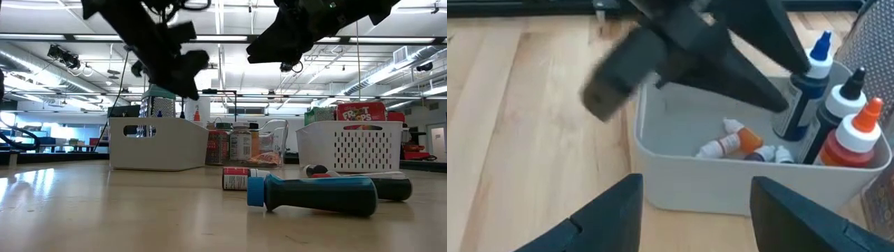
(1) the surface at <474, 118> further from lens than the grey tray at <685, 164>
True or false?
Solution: true
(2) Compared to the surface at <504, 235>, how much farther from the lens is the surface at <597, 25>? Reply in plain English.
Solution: The distance from the camera to the surface at <597, 25> exceeds that to the surface at <504, 235> by 22.9 centimetres.
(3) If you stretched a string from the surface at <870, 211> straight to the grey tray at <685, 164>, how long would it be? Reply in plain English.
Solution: The grey tray at <685, 164> lies at a distance from the surface at <870, 211> of about 18.4 centimetres.
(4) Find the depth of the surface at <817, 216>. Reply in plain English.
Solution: The surface at <817, 216> appears at a camera distance of 7.7 centimetres.
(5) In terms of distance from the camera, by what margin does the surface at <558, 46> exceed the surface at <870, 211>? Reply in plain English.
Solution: The distance from the camera to the surface at <558, 46> minus the distance to the surface at <870, 211> comes out to 16.3 centimetres.
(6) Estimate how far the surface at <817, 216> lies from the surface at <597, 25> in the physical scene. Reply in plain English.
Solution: The segment joining the surface at <597, 25> and the surface at <817, 216> has a length of 49.4 centimetres.
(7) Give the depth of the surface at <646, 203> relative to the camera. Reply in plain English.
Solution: The distance from the camera to the surface at <646, 203> comes out to 32.1 centimetres.
